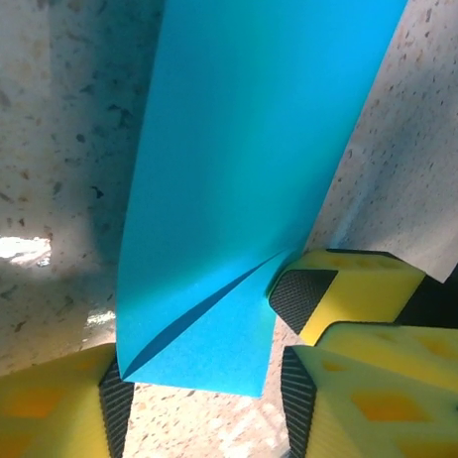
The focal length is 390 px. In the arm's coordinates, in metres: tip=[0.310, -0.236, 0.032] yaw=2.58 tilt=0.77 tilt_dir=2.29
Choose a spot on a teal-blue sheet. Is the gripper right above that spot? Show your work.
Teal-blue sheet: at (267, 66)
Where the gripper would land: (167, 321)
Gap right in the image: about 0.033 m
Gap up in the image: about 0.059 m
Image right, in the arm's axes = (cos(yaw), sin(yaw)) = (cos(2.58), sin(2.58)) = (-0.846, 0.533)
Image up, in the arm's axes = (-sin(yaw), cos(yaw)) = (-0.533, -0.846)
Move = gap right * image right + gap up * image up = 0.033 * (-0.846, 0.533) + 0.059 * (-0.533, -0.846) = (-0.059, -0.032) m
Target = tip + move = (0.310, -0.236) + (-0.059, -0.032) = (0.251, -0.268) m
Length of the move = sqrt((-0.059)^2 + (-0.032)^2) = 0.067 m
Lined up (within 0.02 m)? 0.067 >= 0.02, so no
